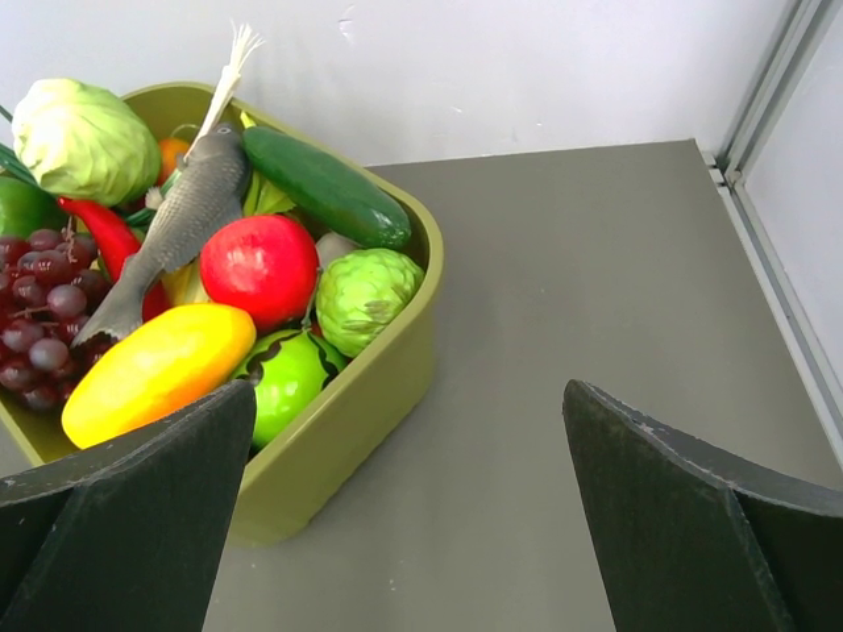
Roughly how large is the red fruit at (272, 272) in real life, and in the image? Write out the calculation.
Physical span ≈ 7.1 cm
Edges: (215, 235), (309, 297)
Apparent span = √((309 − 215)² + (297 − 235)²) = 113 px
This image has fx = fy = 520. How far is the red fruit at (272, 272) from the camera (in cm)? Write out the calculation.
Distance from the camera = focal length × physical span ÷ apparent span = 520 × 7.1 ÷ 113 = 32.7 cm
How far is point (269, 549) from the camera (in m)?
0.40
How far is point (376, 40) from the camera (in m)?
0.51
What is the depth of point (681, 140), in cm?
60.4
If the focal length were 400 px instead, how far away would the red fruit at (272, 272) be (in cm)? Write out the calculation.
Distance from the camera = focal length × physical span ÷ apparent span = 400 × 7.1 ÷ 113 = 25.1 cm
